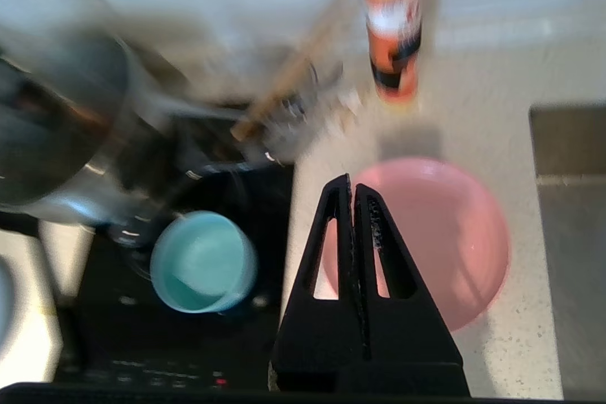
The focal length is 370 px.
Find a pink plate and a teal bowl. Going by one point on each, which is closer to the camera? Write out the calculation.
Pink plate: pixel (447, 241), depth ≈ 41.5 cm
Teal bowl: pixel (203, 262), depth ≈ 46.1 cm
Compare the depths: 41.5 < 46.1
Closer to the camera: pink plate
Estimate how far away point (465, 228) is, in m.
0.415
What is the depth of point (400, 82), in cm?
44.5
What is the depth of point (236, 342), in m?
0.429
